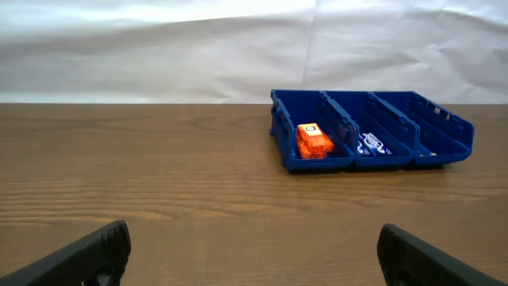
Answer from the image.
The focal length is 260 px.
How far is it, along the gripper's heading, from the fingertips to the orange candy at (314, 143)? Tell me briefly.
=> Approx. 291 millimetres.
Measure the gap from the fingertips to the blue tray at (418, 129). Tell me briefly.
=> About 386 millimetres from the blue tray at (418, 129).
Identify whether the orange candy at (314, 143) is left or right of the gripper in the image. Tell me briefly.
=> Right.
